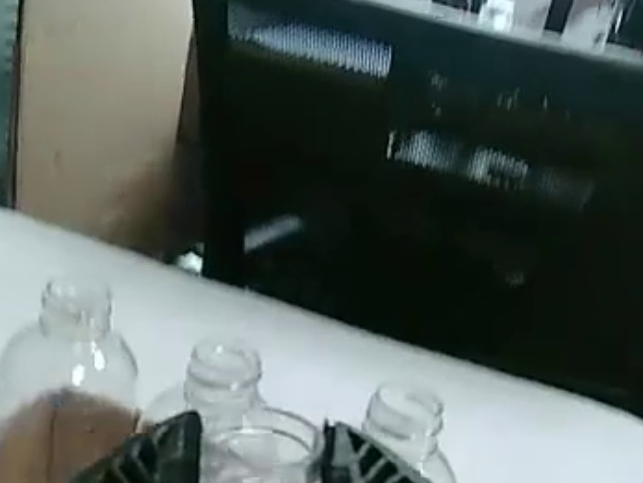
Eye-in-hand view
Input: depth from camera for the spot at 80,335
Use inches. Just the number.
Output: 8.8
Input: Find the real distance, not the image one, between the spot at 80,335 and the spot at 401,195. Use inches. Just the number.
Output: 17.3
Input: closer one? the spot at 206,24 / the spot at 360,465
Output: spot at 360,465
Input: What's the distance between the spot at 508,263 and the spot at 360,465 in inches? Just the number.
Output: 20.5
Input: Can you tell how far the spot at 401,195 is from the camera in inches? Just the number.
Output: 25.2
Input: Is the distance from the camera to the spot at 508,263 greater than the distance to the spot at 169,100?
Output: no
Input: Where along the depth axis is the spot at 102,69, counting from the camera in inches? Just the number.
Output: 54.4
